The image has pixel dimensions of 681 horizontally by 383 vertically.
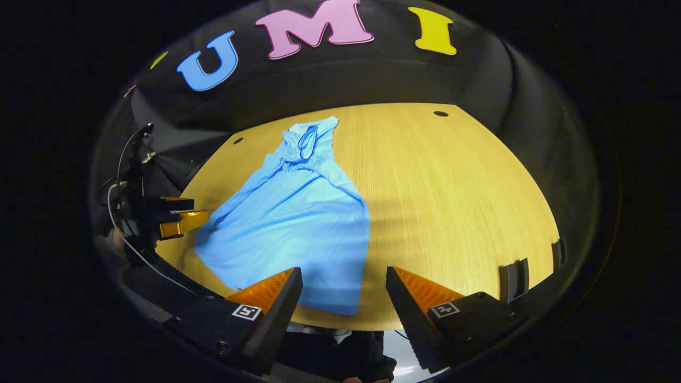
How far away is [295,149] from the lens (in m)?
0.39

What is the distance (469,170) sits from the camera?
0.890 ft

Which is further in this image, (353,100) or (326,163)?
(353,100)

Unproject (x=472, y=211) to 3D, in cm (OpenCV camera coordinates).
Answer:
(20.9, 2.9, 21.2)

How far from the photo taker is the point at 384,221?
0.791ft

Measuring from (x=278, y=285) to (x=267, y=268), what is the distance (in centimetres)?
13.4

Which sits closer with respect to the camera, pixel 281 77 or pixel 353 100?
pixel 281 77

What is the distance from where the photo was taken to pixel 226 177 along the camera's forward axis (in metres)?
0.44

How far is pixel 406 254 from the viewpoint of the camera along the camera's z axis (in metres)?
0.20

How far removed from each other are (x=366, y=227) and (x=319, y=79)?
618 mm

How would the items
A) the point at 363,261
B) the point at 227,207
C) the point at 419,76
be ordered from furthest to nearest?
1. the point at 419,76
2. the point at 227,207
3. the point at 363,261

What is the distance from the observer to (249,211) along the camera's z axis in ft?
1.00

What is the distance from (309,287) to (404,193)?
215mm

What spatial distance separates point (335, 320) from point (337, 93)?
2.453ft

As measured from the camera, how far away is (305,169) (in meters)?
0.36

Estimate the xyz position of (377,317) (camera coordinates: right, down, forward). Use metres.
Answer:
(0.042, 0.160, 0.148)

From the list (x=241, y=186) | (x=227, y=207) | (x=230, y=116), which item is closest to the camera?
(x=227, y=207)

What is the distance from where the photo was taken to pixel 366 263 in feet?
0.66

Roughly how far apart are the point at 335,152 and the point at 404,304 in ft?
1.23

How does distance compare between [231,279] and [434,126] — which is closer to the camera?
[231,279]

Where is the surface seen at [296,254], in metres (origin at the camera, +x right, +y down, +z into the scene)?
(-0.064, 0.095, 0.227)

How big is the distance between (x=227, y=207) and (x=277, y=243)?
0.19 metres

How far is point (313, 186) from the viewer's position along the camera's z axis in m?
0.32
